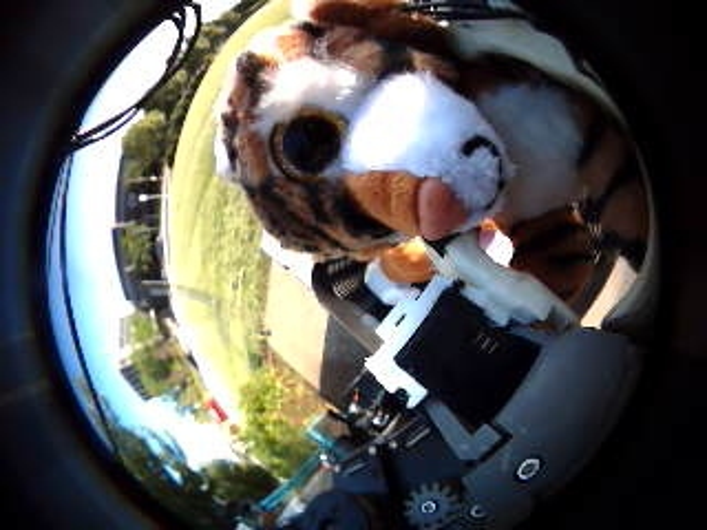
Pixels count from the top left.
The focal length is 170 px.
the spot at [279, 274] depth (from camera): 1347 mm
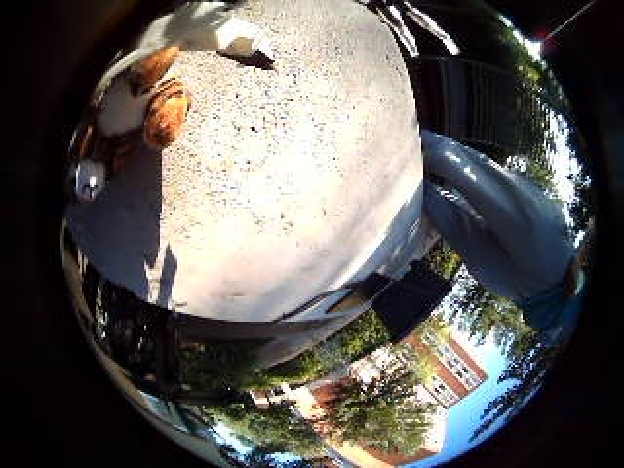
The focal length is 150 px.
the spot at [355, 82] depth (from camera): 130 mm
